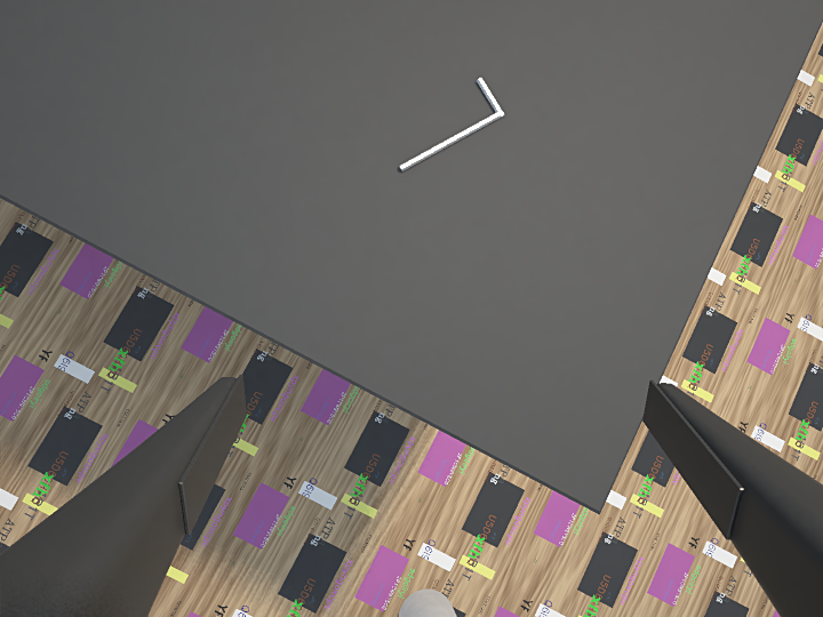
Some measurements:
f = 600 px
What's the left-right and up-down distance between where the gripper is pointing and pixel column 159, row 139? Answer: Go 155 millimeters to the left and 31 millimeters up.
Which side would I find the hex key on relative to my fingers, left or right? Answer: Right.
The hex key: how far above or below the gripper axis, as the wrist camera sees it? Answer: Shift 33 millimeters up to line up.
